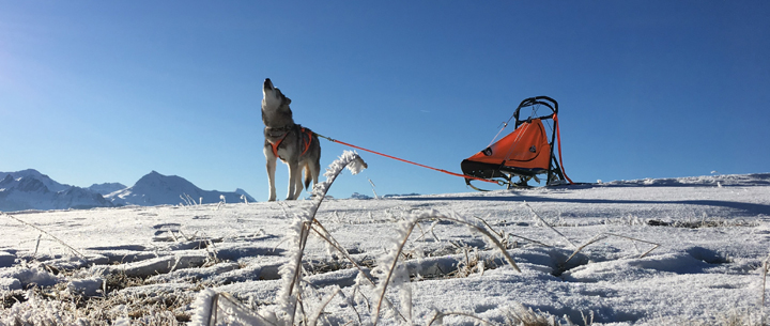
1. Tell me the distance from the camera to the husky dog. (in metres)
Somewhere near 3.92 m.
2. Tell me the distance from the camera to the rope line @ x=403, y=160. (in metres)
Somewhere near 3.84 m.
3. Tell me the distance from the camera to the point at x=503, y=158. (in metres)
Somewhere near 4.33 m.
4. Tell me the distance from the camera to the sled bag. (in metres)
Somewhere near 4.37 m.
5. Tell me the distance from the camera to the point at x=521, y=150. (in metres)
Somewhere near 4.38 m.
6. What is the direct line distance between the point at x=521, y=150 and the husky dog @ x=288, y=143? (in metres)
That's roughly 2.06 m.
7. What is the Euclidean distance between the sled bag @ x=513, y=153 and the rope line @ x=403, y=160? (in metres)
Close to 1.15 m.
